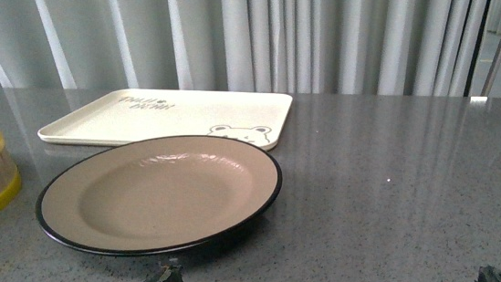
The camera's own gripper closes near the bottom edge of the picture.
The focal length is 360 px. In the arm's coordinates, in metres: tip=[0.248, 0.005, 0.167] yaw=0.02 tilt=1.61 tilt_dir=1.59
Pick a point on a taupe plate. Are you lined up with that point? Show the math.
Taupe plate: at (161, 194)
Going straight down, the gripper lands: below the picture
Error right in the picture ~ -0.154 m
Error up in the picture ~ 0.266 m
Picture right, in the arm's axes = (cos(yaw), sin(yaw)) = (cos(0.02), sin(0.02)) = (1.000, 0.020)
Picture up, in the arm's axes = (-sin(yaw), cos(yaw)) = (-0.020, 1.000)
Move = error right * picture right + error up * picture up = -0.154 * (1.000, 0.020) + 0.266 * (-0.020, 1.000) = (-0.159, 0.263) m
Target = tip + move = (0.248, 0.005) + (-0.159, 0.263) = (0.089, 0.268) m
Length of the move = sqrt((-0.159)**2 + 0.263**2) = 0.307 m
Lined up (within 0.02 m)? 0.307 >= 0.02, so no
